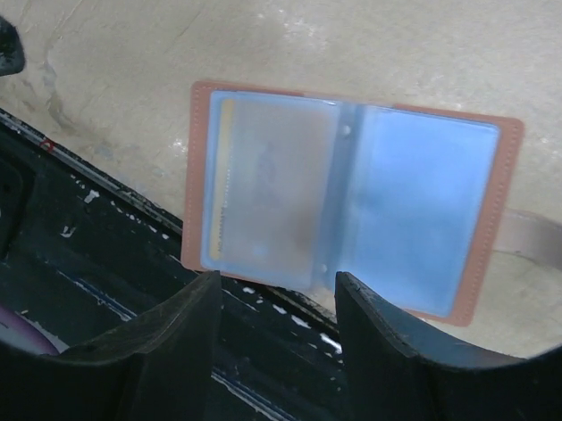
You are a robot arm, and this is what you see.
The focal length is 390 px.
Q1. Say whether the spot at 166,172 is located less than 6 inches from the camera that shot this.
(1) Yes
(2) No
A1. (2) No

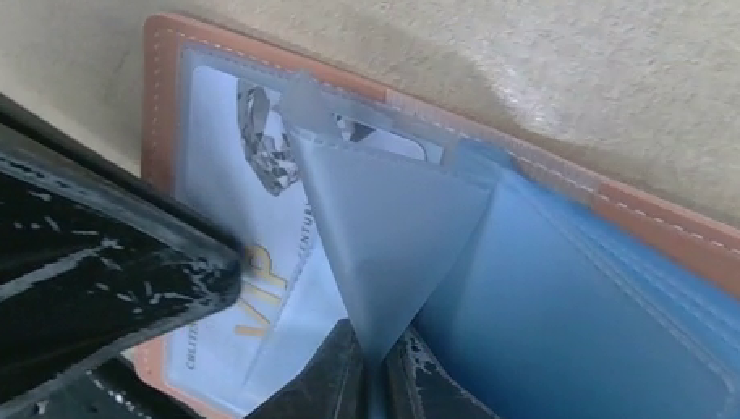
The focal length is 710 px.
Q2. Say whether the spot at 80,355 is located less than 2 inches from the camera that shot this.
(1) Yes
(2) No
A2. (2) No

